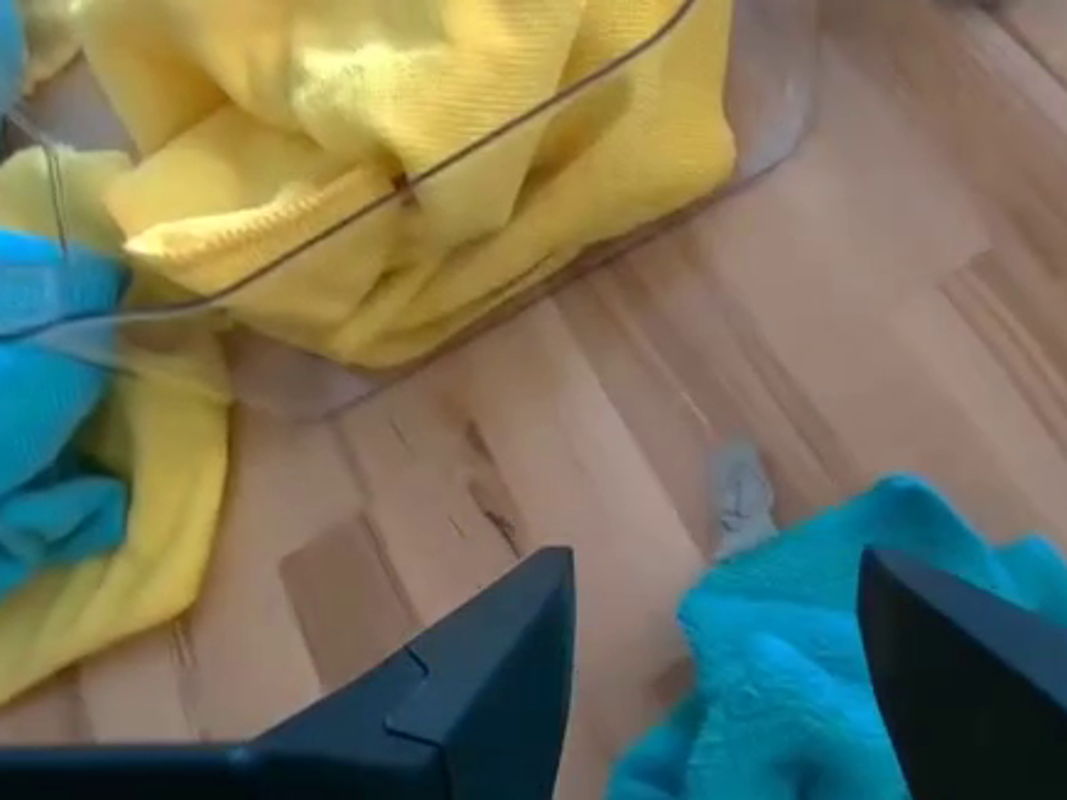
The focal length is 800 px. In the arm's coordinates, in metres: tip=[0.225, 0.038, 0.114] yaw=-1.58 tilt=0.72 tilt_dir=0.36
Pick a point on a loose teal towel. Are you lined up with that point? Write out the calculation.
Loose teal towel: pixel (835, 715)
Going straight down, the gripper lands at: (815, 637)
Gap right in the picture ≈ 0.005 m
Gap up in the picture ≈ -0.019 m
Picture right, in the arm's axes = (cos(yaw), sin(yaw)) = (cos(-1.58), sin(-1.58)) = (-0.009, -1.000)
Picture up, in the arm's axes = (-sin(yaw), cos(yaw)) = (1.000, -0.009)
Move = gap right * picture right + gap up * picture up = 0.005 * (-0.009, -1.000) + (-0.019) * (1.000, -0.009) = (-0.019, -0.005) m
Goal = tip + move = (0.225, 0.038) + (-0.019, -0.005) = (0.206, 0.033) m
Distance to move = sqrt((-0.019)^2 + (-0.005)^2) = 0.01965 m
Lined up (within 0.02 m)? 0.01965 < 0.02, so yes
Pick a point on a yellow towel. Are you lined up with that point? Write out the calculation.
Yellow towel: pixel (381, 148)
Going straight down, the gripper lands at: (815, 637)
Gap right in the picture ≈ -0.101 m
Gap up in the picture ≈ 0.126 m
Picture right, in the arm's axes = (cos(yaw), sin(yaw)) = (cos(-1.58), sin(-1.58)) = (-0.009, -1.000)
Picture up, in the arm's axes = (-sin(yaw), cos(yaw)) = (1.000, -0.009)
Move = gap right * picture right + gap up * picture up = -0.101 * (-0.009, -1.000) + 0.126 * (1.000, -0.009) = (0.127, 0.100) m
Goal = tip + move = (0.225, 0.038) + (0.127, 0.100) = (0.352, 0.138) m
Distance to move = sqrt(0.127^2 + 0.100^2) = 0.162 m
Lined up (within 0.02 m)? 0.162 >= 0.02, so no
